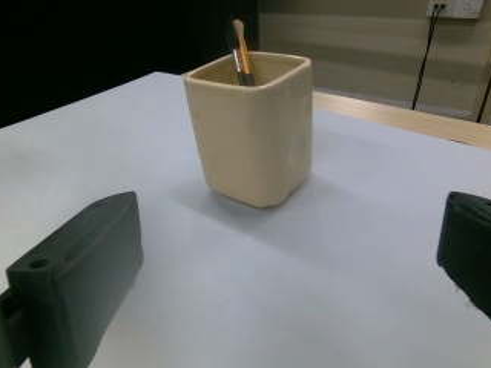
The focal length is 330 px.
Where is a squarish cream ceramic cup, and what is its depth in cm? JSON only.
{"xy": [252, 128], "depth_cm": 23.7}
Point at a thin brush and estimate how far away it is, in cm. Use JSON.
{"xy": [241, 48], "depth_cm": 29.4}
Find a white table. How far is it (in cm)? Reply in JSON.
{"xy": [365, 269], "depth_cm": 23.0}
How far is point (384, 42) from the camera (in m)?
1.36
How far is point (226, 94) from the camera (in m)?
0.23
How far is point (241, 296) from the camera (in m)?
0.22
